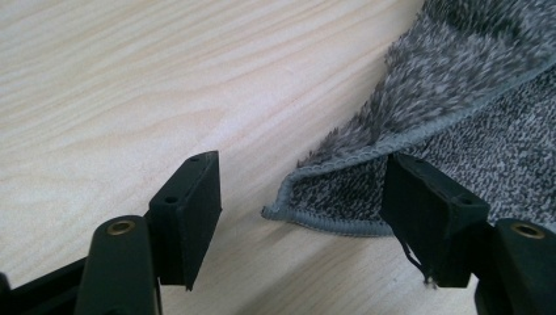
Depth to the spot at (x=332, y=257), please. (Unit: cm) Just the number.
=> 10.9
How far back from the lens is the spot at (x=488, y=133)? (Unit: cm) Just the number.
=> 12.0
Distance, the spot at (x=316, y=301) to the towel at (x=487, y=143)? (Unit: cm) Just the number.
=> 9.4
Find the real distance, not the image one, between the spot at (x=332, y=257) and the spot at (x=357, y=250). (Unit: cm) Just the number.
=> 1.0
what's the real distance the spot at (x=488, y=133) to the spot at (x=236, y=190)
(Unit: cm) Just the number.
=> 10.9
